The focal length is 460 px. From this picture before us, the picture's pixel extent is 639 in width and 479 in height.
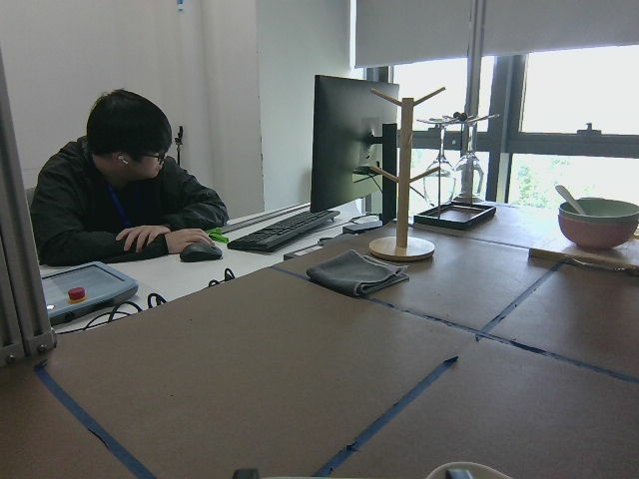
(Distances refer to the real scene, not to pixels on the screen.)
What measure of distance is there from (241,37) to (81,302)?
1.85 m

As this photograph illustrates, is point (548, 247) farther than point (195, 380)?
Yes

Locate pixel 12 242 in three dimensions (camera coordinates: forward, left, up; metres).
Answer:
(0.495, 0.329, -0.001)

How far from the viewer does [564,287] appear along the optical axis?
0.72 meters

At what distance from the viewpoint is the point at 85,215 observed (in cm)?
128.8

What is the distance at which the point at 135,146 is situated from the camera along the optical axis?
1.30 m

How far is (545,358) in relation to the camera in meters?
0.52

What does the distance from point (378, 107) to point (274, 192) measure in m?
1.32

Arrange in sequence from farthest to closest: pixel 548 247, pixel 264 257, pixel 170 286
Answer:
pixel 264 257 > pixel 170 286 > pixel 548 247

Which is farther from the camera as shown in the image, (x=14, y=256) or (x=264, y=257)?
(x=264, y=257)

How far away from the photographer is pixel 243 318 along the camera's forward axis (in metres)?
0.64

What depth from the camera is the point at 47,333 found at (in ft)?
1.77

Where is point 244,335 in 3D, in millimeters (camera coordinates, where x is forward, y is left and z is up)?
(589, 96, -119)

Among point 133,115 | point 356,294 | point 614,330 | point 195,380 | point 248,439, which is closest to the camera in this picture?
point 248,439

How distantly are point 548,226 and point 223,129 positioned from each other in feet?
6.28

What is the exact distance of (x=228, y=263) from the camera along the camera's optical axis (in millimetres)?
1158

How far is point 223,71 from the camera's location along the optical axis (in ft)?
8.06

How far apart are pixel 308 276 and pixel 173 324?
0.802ft

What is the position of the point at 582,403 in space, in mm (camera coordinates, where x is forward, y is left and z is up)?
(442, -251, -154)

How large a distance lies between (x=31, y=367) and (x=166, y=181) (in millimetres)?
997

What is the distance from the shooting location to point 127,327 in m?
0.62

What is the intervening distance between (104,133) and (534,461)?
1.27 metres
